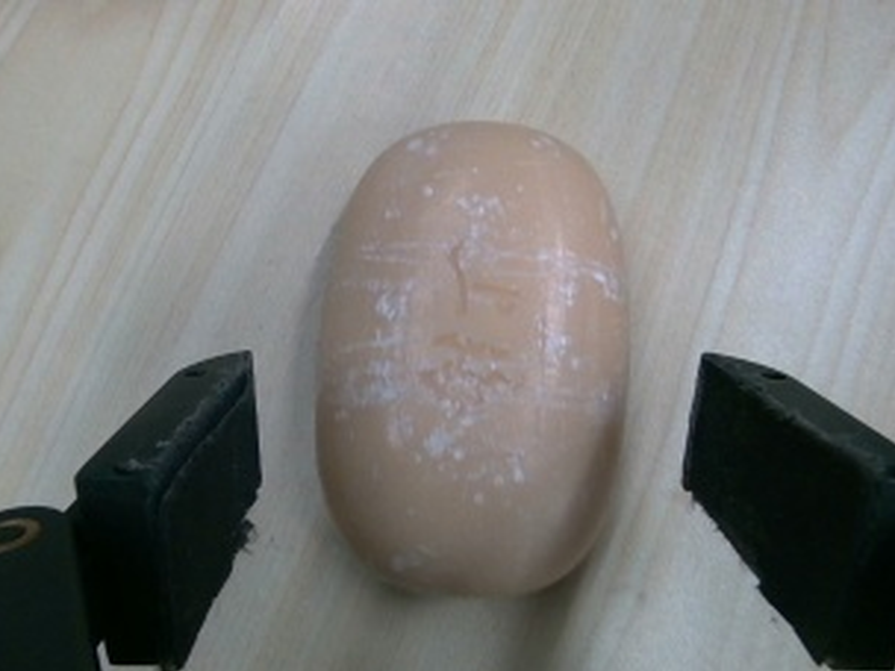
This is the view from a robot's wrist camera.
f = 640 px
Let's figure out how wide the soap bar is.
Approximately 5.6 centimetres.
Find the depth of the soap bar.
Approximately 11.3 centimetres.
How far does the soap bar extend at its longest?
Approximately 8.9 centimetres.
